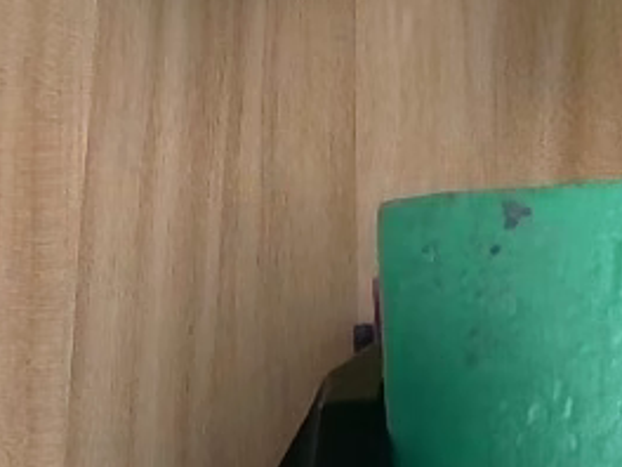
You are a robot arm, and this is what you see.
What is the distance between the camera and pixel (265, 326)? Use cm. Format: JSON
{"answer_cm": 19.4}
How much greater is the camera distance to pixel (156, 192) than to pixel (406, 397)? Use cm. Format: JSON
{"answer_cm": 10.7}
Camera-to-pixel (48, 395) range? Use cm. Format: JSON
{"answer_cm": 19.6}
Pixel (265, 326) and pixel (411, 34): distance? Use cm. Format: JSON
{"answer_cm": 7.2}
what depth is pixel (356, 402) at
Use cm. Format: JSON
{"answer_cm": 10.5}
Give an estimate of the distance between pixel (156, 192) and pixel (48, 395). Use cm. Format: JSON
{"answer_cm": 4.8}
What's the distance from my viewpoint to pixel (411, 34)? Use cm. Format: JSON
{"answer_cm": 20.9}
